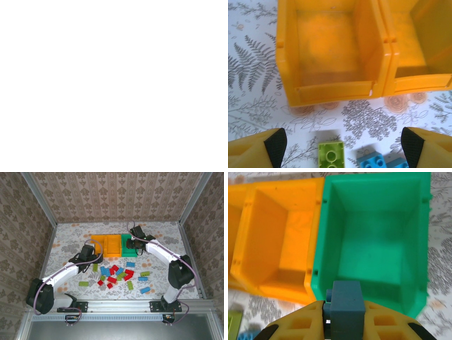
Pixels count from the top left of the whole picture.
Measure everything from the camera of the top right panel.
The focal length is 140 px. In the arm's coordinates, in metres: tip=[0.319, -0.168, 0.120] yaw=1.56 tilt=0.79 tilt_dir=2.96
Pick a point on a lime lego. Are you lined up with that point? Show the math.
Lime lego: pixel (331, 154)
Spot straight below the gripper: (331, 131)
Error right in the picture ≈ -0.002 m
Error up in the picture ≈ -0.027 m
Picture right, in the arm's axes = (cos(yaw), sin(yaw)) = (cos(1.56), sin(1.56)) = (0.011, 1.000)
Picture up, in the arm's axes = (-sin(yaw), cos(yaw)) = (-1.000, 0.011)
Move = error right × picture right + error up × picture up = -0.002 × (0.011, 1.000) + (-0.027) × (-1.000, 0.011) = (0.027, -0.002) m
Target = tip + move = (0.319, -0.168) + (0.027, -0.002) = (0.346, -0.170) m
Length of the move = √(0.027² + (-0.002)²) = 0.027 m
Lined up (within 0.02 m)? 0.027 ≥ 0.02, so no
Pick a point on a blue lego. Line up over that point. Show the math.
Blue lego: pixel (378, 162)
Spot straight below the gripper: (331, 131)
Error right in the picture ≈ 0.058 m
Error up in the picture ≈ -0.037 m
Picture right, in the arm's axes = (cos(yaw), sin(yaw)) = (cos(1.56), sin(1.56)) = (0.011, 1.000)
Picture up, in the arm's axes = (-sin(yaw), cos(yaw)) = (-1.000, 0.011)
Move = error right × picture right + error up × picture up = 0.058 × (0.011, 1.000) + (-0.037) × (-1.000, 0.011) = (0.038, 0.058) m
Target = tip + move = (0.319, -0.168) + (0.038, 0.058) = (0.357, -0.110) m
Length of the move = √(0.038² + 0.058²) = 0.069 m
Lined up to begin with (within 0.02 m)? 0.069 ≥ 0.02, so no
